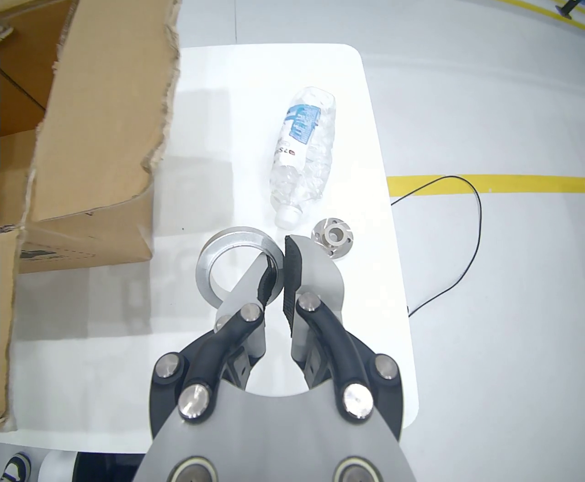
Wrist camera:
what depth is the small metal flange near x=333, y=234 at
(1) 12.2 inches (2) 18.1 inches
1

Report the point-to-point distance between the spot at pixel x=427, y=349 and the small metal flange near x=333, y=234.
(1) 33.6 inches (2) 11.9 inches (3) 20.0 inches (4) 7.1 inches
1

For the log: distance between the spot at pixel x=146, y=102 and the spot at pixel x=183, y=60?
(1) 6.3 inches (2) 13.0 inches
2

